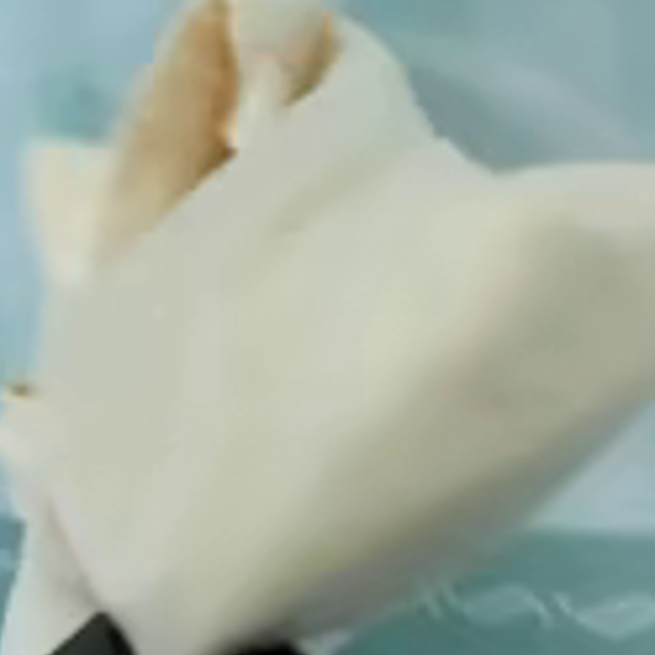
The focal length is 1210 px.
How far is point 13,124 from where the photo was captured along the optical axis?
1.429ft

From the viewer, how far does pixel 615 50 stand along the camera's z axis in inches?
10.90

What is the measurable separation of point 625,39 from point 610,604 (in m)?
0.125

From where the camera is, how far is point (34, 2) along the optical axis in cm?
42.5

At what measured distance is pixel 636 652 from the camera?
0.921ft

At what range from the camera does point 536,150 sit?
0.291 meters

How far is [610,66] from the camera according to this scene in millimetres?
278

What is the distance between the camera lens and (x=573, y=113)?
285mm

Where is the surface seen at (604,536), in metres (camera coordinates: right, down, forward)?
(0.063, 0.048, 0.286)

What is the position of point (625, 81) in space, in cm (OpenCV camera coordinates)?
(6.3, -5.3, 27.6)

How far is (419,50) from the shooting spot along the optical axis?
31.2 cm

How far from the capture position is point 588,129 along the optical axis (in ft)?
0.927

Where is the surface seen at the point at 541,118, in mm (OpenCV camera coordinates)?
(48, -48, 290)

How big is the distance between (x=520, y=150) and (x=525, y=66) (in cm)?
1.9
